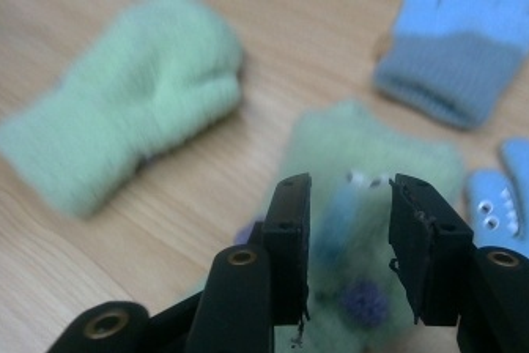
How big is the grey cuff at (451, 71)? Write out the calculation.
Actual size ~ 5.8 cm
Edge pixels: (394, 44), (499, 94)
Apparent size = sqrt((499 - 394)**2 + (94 - 44)**2) = 116 px
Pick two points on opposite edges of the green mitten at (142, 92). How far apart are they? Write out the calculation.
Actual size ~ 10.6 cm
Edge pixels: (37, 188), (222, 20)
Apparent size = sqrt((222 - 37)**2 + (188 - 20)**2) = 250 px
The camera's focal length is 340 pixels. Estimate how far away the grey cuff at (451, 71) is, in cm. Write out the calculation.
Distance = focal length * actual size / apparent size = 340 * 5.8 / 116 = 17.0 cm
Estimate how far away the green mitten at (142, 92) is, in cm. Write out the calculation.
Distance = focal length * actual size / apparent size = 340 * 10.6 / 250 = 14.4 cm
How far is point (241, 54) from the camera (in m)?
0.170
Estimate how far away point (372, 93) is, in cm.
17.8
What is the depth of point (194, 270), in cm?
13.2
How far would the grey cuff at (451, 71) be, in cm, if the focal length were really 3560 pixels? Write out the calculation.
Distance = focal length * actual size / apparent size = 3560 * 5.8 / 116 = 178.0 cm
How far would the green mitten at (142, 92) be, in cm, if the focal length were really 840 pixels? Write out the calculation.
Distance = focal length * actual size / apparent size = 840 * 10.6 / 250 = 35.6 cm
